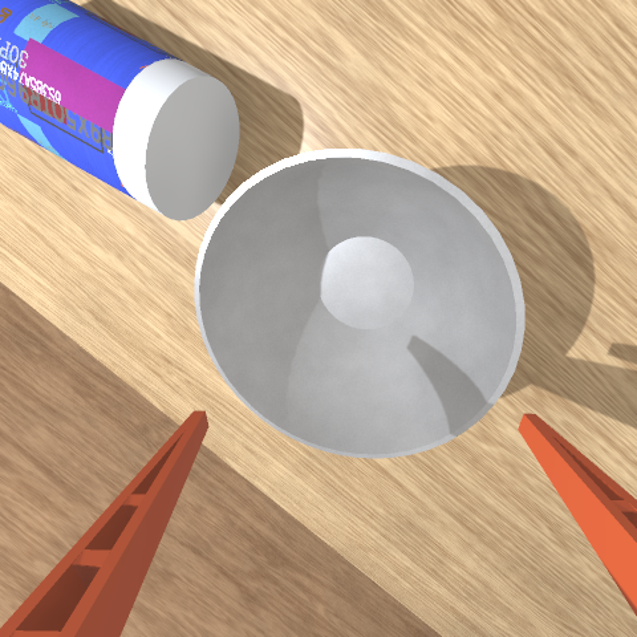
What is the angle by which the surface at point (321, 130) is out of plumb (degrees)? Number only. 90
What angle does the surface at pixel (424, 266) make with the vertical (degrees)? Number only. 40
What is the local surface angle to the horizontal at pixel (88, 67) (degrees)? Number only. 31
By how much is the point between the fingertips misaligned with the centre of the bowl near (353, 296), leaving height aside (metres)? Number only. 0.020
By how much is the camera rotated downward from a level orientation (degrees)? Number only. 61
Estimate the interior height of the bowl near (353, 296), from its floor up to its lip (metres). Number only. 0.063
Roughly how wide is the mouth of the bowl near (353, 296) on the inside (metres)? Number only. 0.124
